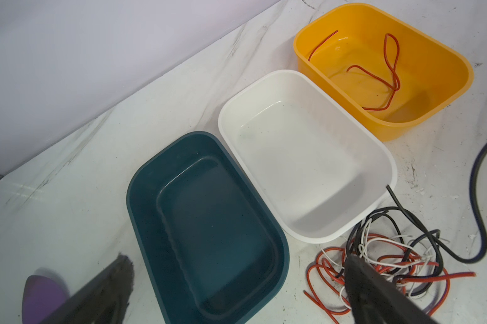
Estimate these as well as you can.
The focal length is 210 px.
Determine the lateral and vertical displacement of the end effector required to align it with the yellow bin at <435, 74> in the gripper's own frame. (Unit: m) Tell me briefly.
Go 0.310 meters to the right and 0.037 meters up.
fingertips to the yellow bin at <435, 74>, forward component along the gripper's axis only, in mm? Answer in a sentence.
To be level with the yellow bin at <435, 74>, the gripper must still advance 281 millimeters.
